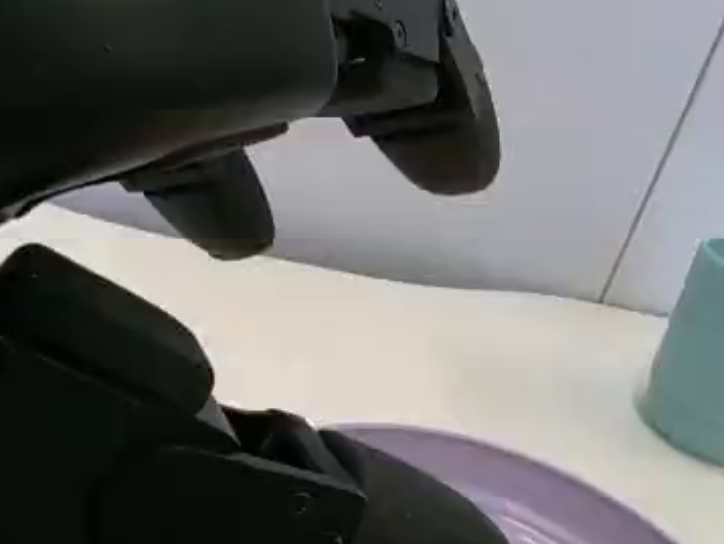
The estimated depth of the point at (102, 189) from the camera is 19 inches.
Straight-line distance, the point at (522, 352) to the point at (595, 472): 4 inches.
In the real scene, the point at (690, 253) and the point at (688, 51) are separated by 5 inches, point to point.
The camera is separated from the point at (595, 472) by 14 inches.
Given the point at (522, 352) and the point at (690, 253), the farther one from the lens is the point at (690, 253).
